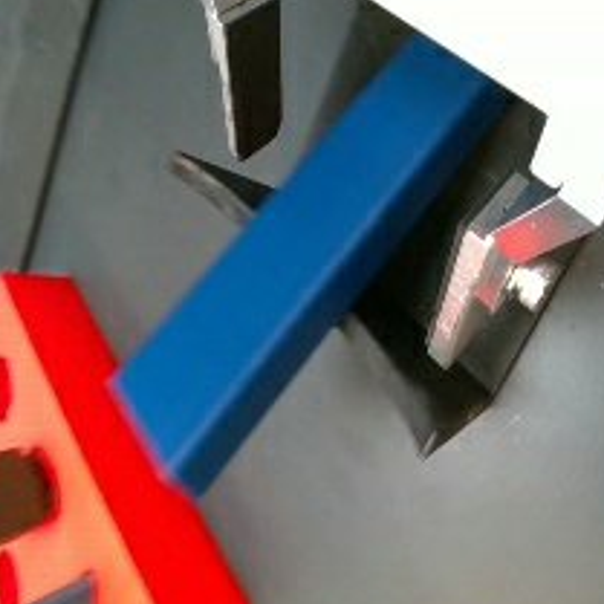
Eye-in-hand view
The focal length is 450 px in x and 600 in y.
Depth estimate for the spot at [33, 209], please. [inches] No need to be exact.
Its depth is about 14 in.
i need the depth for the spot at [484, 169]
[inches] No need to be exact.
I'd estimate 7 in.
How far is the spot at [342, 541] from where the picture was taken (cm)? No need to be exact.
It's about 21 cm away.
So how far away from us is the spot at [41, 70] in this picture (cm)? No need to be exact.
Looks like 33 cm.
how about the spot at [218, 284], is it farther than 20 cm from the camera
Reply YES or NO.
NO
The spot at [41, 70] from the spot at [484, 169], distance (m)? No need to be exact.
Estimated: 0.32 m.
